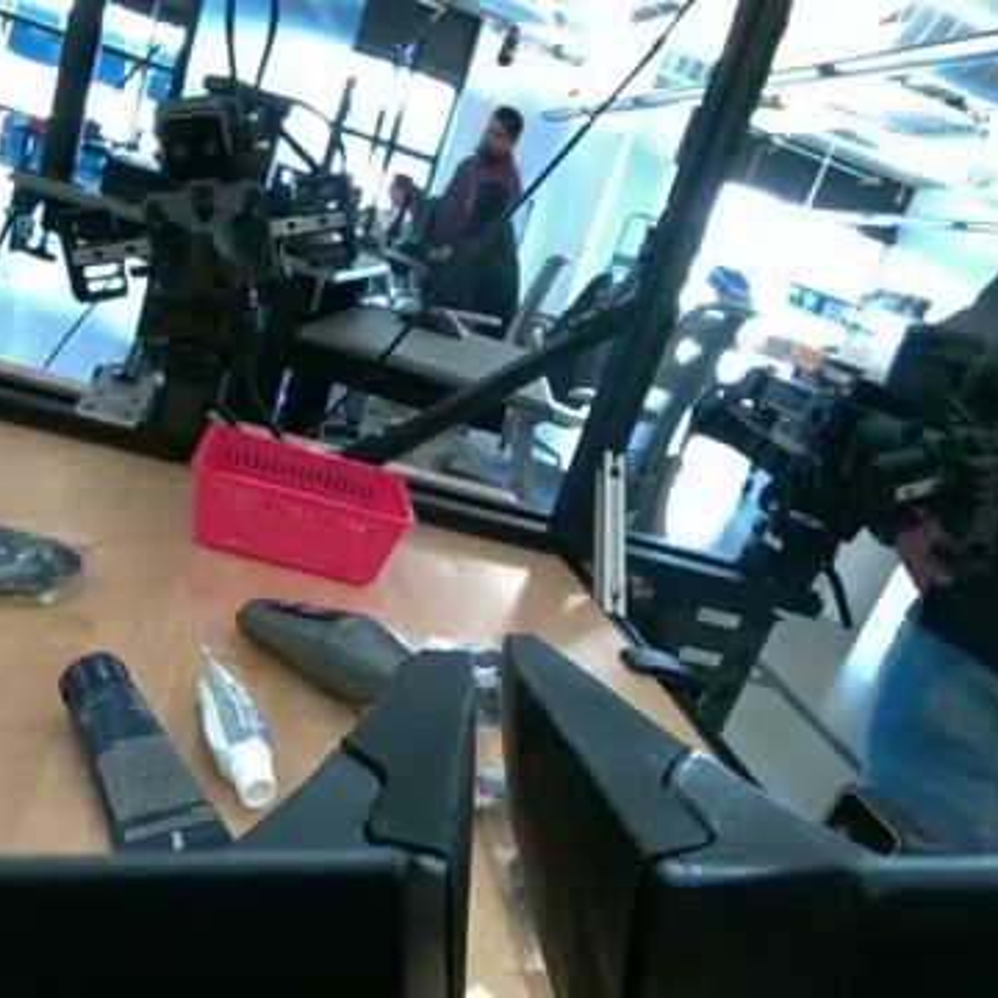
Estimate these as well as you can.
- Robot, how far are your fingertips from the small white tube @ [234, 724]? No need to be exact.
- ~30 cm
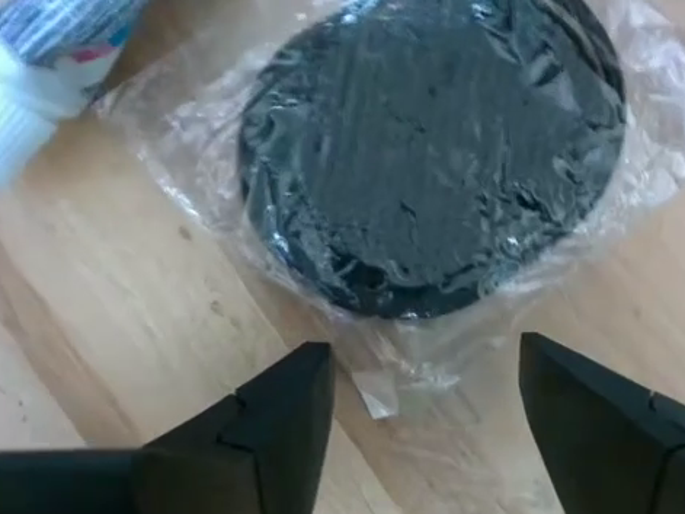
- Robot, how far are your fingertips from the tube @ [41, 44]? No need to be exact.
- ~10 cm
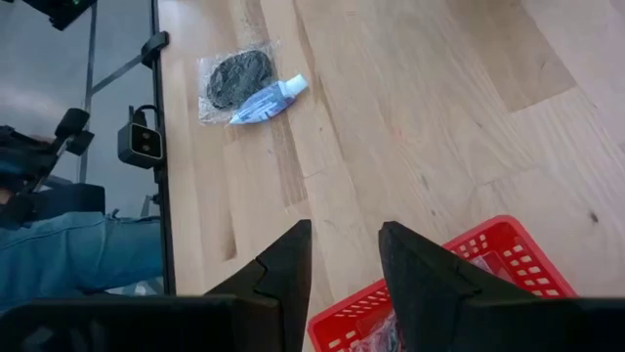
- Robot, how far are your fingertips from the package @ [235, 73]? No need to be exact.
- ~33 cm
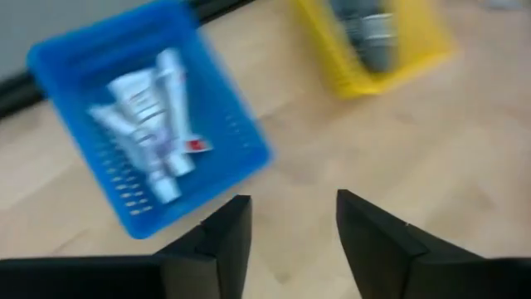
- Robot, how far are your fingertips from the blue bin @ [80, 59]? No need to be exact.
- ~20 cm
